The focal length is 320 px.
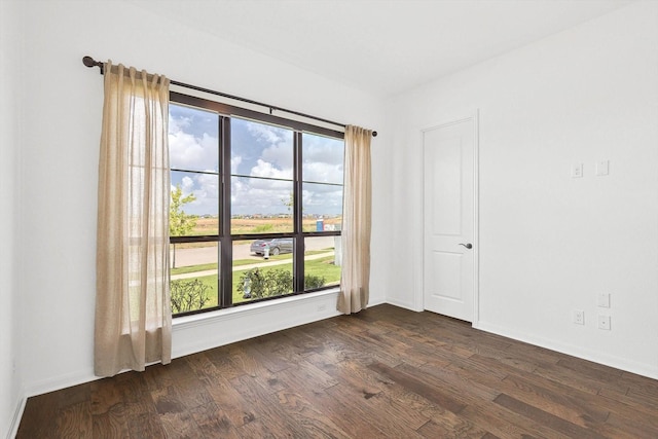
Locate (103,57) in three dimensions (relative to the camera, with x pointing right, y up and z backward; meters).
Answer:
(-1.75, 1.26, -2.45)

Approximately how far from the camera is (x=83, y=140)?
93.7 inches

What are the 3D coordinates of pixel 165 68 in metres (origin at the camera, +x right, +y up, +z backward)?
(-1.41, 1.30, -2.73)

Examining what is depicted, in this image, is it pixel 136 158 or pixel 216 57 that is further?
pixel 216 57

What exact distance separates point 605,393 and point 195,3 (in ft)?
14.2

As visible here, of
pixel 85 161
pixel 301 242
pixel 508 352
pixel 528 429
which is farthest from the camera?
pixel 301 242

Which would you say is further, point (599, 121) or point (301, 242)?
point (301, 242)

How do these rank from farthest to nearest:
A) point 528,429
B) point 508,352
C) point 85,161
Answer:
point 508,352 > point 85,161 > point 528,429

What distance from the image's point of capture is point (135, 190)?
8.18 ft

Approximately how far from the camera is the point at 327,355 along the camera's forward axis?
2891mm

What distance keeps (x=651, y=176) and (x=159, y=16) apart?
4.25 m

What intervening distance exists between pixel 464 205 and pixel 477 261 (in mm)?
692

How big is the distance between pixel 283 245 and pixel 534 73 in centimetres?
314

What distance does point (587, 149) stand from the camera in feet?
9.30

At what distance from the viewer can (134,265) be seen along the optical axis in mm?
2502

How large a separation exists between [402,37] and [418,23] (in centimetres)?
24

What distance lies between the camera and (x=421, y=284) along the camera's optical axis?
14.0 feet

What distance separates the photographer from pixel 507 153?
11.1ft

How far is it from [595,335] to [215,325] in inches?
136

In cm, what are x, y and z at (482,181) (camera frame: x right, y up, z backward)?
(174, 43, -358)

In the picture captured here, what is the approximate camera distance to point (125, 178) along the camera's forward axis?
96.2 inches

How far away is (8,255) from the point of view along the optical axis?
1799 millimetres

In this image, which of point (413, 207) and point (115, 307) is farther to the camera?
point (413, 207)
